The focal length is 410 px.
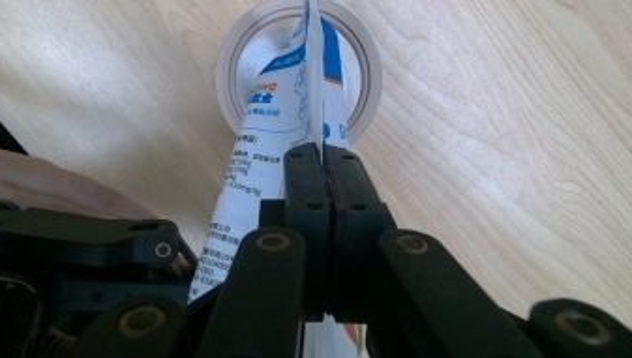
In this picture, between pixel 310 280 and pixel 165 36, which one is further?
pixel 165 36

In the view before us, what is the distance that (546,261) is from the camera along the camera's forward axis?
32.2 cm

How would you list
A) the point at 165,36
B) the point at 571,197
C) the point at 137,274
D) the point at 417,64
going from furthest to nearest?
the point at 571,197 > the point at 417,64 > the point at 165,36 > the point at 137,274

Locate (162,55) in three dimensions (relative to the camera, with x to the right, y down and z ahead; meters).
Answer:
(-0.105, -0.085, 0.268)

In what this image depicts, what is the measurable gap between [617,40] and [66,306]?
0.37 m

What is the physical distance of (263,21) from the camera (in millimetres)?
186

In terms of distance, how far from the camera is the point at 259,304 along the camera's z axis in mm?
59

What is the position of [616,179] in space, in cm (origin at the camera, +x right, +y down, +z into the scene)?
(22.2, 0.0, 31.9)

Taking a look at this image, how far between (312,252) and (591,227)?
31.7 cm

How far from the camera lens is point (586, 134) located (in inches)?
12.26

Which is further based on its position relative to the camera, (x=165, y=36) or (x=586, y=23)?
(x=586, y=23)

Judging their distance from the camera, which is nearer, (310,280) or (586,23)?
(310,280)

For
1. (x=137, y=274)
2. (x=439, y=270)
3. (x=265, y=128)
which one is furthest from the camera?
(x=265, y=128)

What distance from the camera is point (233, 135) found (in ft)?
0.92

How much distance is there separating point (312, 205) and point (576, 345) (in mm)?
48

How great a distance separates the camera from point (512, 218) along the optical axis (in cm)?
31.4

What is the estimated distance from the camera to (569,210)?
0.32 m

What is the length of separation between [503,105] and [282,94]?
20.5 centimetres

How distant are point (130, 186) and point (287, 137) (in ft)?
0.58

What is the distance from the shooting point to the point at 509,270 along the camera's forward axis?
0.32 meters

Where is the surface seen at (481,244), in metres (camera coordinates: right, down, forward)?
(0.122, 0.048, 0.314)

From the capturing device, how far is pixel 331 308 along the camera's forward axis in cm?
8.8

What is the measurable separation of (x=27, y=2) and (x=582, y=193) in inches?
16.40
